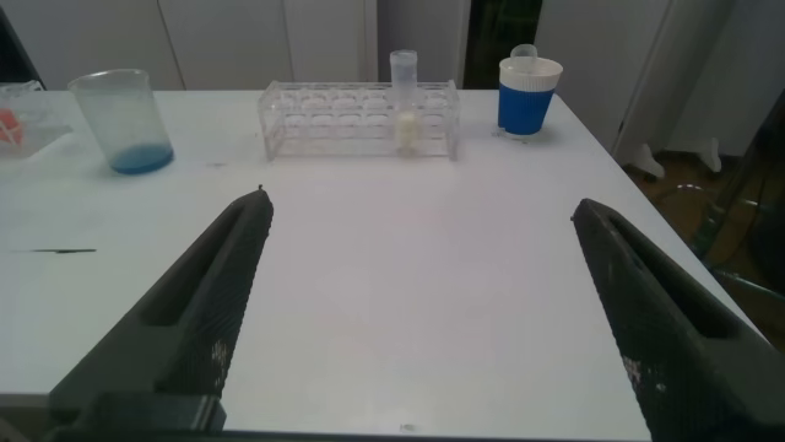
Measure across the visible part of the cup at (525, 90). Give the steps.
Real size ≈ 6.8 cm
Endpoints: (499, 81), (550, 100)
Apparent size = sqrt((550 - 499)^2 + (100 - 81)^2) = 54 px
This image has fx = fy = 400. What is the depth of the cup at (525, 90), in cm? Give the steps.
Distance = focal length * real size / apparent size = 400 * 6.8 / 54 = 50.4 cm
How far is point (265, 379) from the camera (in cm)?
27.2
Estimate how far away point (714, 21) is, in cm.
148.6
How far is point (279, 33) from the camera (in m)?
1.307
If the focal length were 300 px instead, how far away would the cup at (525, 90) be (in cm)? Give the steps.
Distance = focal length * real size / apparent size = 300 * 6.8 / 54 = 37.8 cm
